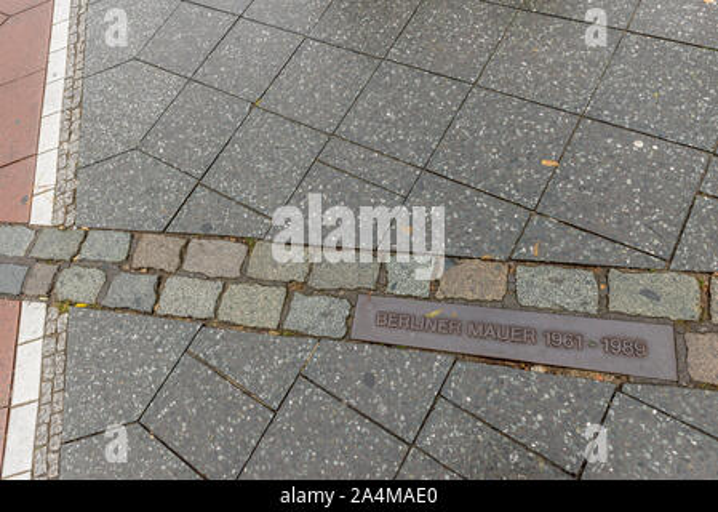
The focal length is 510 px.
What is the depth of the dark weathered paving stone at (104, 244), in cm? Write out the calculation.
Edges: (82, 244), (129, 248)
Real span ≈ 26.9 cm
Span in the image = √((129 - 82)² + (248 - 244)²) = 47 px
Depth = focal length × real span / span in the image = 510 × 26.9 / 47 = 291.9 cm
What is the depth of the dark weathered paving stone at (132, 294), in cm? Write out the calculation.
Edges: (101, 301), (155, 301)
Real span ≈ 28.9 cm
Span in the image = 155 - 101 = 54 px
Depth = focal length × real span / span in the image = 510 × 28.9 / 54 = 272.9 cm
